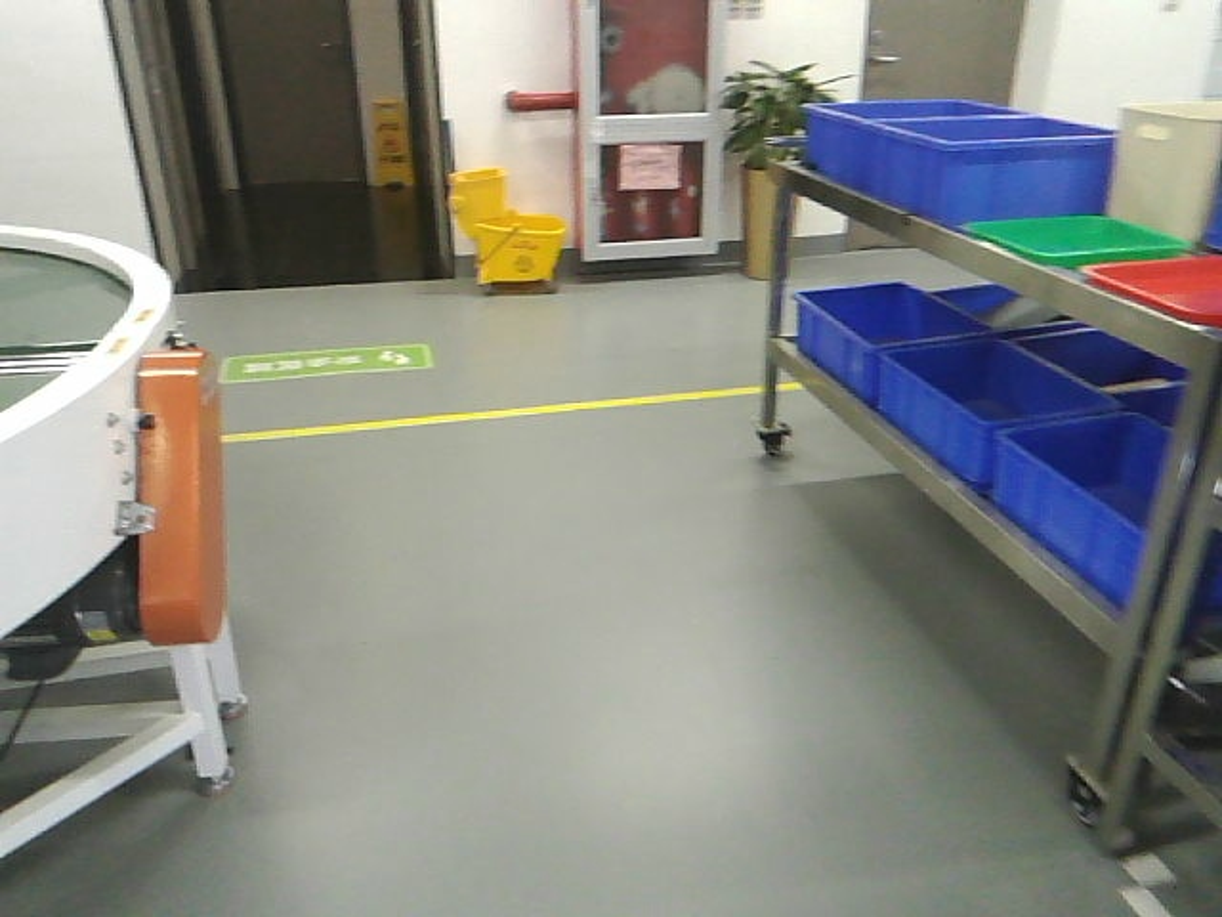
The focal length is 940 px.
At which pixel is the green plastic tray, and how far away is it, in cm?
(1096, 237), 185.3 cm
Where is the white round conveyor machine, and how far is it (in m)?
(96, 686), 1.872 m
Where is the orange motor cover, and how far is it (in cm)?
(182, 562), 138.2 cm
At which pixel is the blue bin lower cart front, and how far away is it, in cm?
(1089, 501), 160.0 cm
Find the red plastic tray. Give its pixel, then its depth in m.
(1161, 281), 1.566 m
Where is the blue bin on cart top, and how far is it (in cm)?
(955, 161), 195.3 cm
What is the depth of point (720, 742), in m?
1.832
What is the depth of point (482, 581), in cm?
231.1
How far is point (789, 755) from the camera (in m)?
1.784
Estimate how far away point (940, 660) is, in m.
2.072
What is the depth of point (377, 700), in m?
1.967
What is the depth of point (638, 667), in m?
1.999
